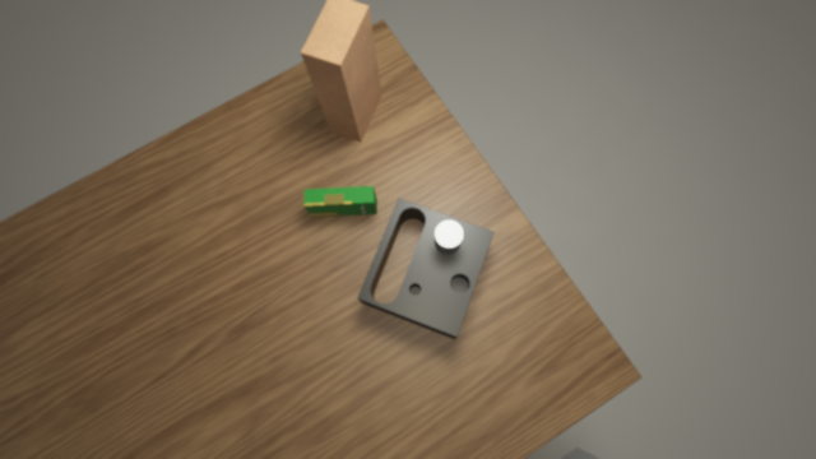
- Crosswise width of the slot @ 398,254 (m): 0.04 metres
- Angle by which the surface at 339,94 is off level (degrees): 90°
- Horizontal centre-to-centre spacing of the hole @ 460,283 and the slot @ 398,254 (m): 0.09 metres
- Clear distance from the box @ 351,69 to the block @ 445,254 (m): 0.13 metres
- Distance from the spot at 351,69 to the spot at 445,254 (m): 0.27 metres
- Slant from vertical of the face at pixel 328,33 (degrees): 90°
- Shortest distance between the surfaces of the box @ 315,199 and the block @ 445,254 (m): 0.03 metres
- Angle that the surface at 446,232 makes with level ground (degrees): 0°
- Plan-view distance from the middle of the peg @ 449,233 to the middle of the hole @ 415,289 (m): 0.08 metres
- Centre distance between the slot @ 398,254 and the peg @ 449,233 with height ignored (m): 0.07 metres
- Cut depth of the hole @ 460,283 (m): 0.03 metres
